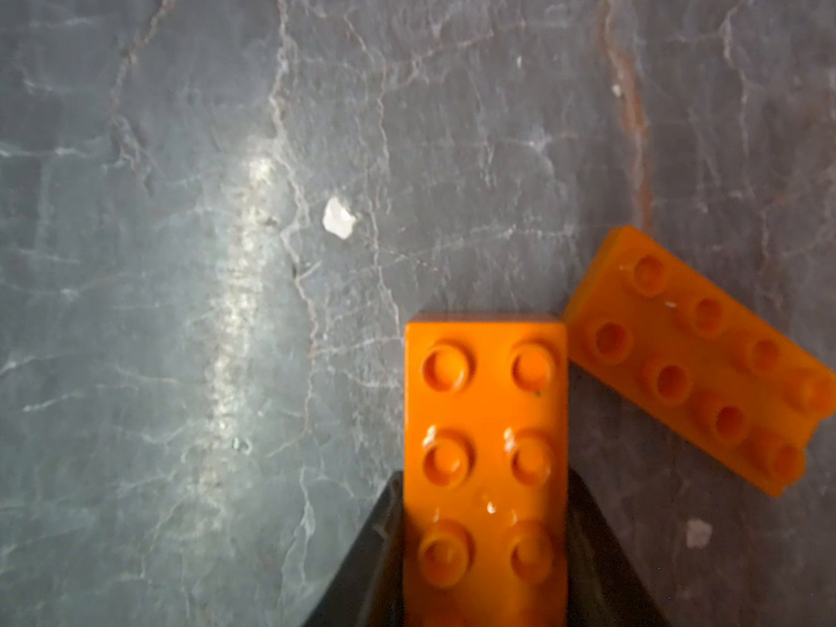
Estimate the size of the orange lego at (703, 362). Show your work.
Physical size ≈ 6.5 cm
Opposite edges: (583, 280), (810, 436)
Apparent size = sqrt((810 - 583)^2 + (436 - 280)^2) = 275 px
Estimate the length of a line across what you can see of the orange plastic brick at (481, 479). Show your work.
Physical size ≈ 3.0 cm
Opposite edges: (404, 479), (566, 479)
Apparent size = 566 - 404 = 162 px
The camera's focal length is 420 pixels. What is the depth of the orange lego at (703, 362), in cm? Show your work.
Depth = focal length * physical size / apparent size = 420 * 6.5 / 275 = 9.9 cm
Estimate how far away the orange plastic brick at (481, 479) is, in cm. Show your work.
Depth = focal length * physical size / apparent size = 420 * 3.0 / 162 = 7.8 cm
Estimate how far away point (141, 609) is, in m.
0.09
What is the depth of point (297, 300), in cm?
9.6
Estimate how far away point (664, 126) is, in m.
0.11
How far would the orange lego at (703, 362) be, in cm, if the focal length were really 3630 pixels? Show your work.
Depth = focal length * physical size / apparent size = 3630 * 6.5 / 275 = 85.8 cm
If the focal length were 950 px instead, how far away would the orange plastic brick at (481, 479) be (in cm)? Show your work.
Depth = focal length * physical size / apparent size = 950 * 3.0 / 162 = 17.6 cm
